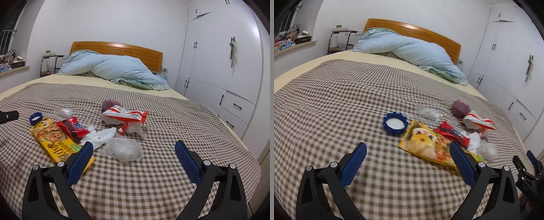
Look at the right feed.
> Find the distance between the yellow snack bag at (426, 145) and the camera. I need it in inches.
The camera is 7.2 inches from the yellow snack bag at (426, 145).
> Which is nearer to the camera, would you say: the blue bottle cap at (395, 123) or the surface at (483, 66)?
The blue bottle cap at (395, 123) is closer to the camera.
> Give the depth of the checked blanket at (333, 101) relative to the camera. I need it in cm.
The checked blanket at (333, 101) sits about 22.6 centimeters away.
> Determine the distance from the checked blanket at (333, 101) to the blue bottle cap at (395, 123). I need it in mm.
Close to 181 millimeters.
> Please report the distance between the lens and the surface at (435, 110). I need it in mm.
I'd say 285 millimeters.
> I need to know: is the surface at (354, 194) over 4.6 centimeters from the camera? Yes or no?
yes
